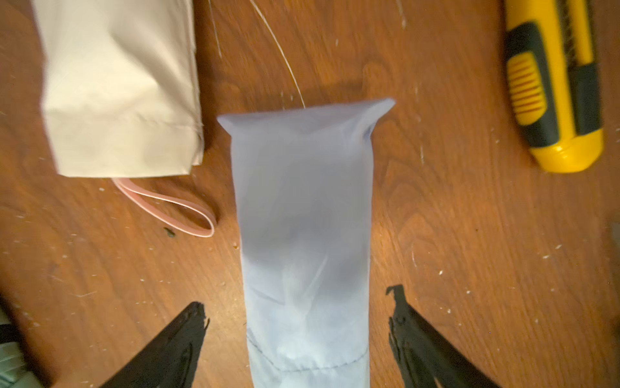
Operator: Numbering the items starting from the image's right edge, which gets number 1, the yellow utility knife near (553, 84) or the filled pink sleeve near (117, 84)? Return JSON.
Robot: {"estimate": "the yellow utility knife"}
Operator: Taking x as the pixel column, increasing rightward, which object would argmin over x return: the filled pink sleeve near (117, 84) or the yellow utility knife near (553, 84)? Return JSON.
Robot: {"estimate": "the filled pink sleeve"}
